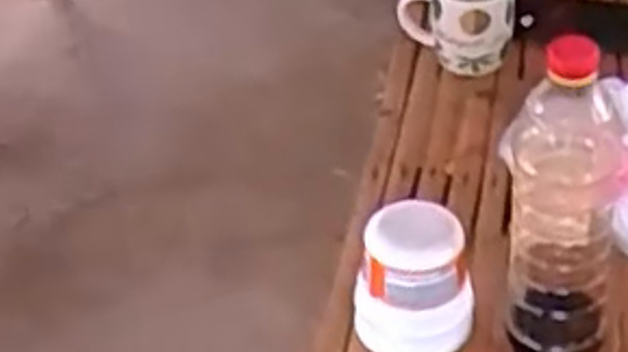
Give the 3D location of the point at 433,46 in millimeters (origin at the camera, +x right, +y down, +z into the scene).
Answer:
(126, -136, 1275)

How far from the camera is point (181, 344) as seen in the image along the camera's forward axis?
2.206m

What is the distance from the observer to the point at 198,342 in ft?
7.255

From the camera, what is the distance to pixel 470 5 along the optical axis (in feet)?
3.962

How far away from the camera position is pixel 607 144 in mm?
832

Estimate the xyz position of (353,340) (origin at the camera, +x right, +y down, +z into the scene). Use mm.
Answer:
(31, 131, 970)

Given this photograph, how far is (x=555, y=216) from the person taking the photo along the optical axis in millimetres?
901

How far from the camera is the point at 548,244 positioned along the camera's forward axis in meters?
0.899

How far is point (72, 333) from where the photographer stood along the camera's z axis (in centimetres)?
220.7

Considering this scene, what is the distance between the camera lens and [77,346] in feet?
7.202

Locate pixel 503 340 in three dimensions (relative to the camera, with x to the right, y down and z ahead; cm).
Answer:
(15.1, 13.1, 96.2)

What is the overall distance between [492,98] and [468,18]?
0.090m

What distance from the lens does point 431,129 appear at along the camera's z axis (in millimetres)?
1225
